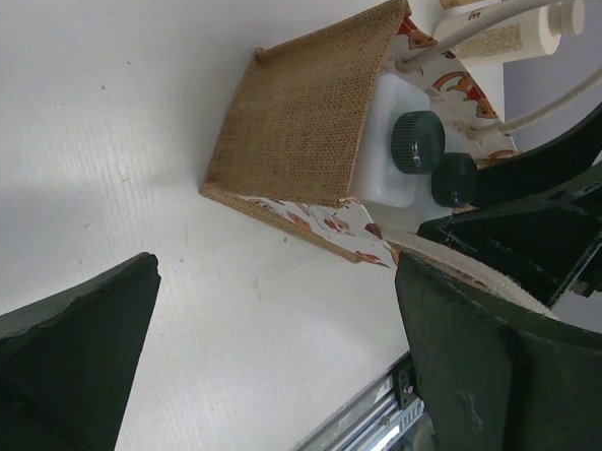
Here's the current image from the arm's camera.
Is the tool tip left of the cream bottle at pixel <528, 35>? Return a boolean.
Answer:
true
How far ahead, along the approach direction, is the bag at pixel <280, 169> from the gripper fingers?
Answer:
11.7 centimeters
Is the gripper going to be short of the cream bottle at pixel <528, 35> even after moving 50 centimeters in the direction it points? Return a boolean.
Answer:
false
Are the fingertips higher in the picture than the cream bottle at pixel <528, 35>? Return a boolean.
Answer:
false
